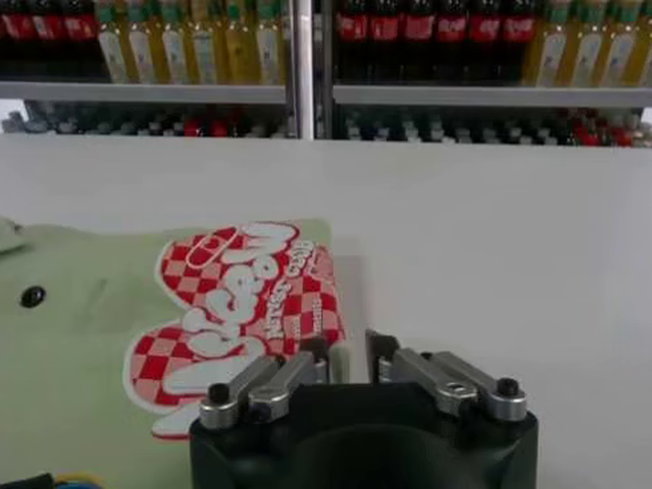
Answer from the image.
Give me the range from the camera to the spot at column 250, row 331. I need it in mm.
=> The camera is 243 millimeters from the spot at column 250, row 331.
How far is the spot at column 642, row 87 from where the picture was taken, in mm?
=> Depth: 943 millimeters.
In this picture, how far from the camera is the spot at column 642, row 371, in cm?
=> That's 24 centimeters.
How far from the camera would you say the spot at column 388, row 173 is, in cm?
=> 45 centimeters from the camera.
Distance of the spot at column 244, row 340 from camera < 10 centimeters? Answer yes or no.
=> no
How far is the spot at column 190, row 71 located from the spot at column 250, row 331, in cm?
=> Straight line: 95 centimeters.
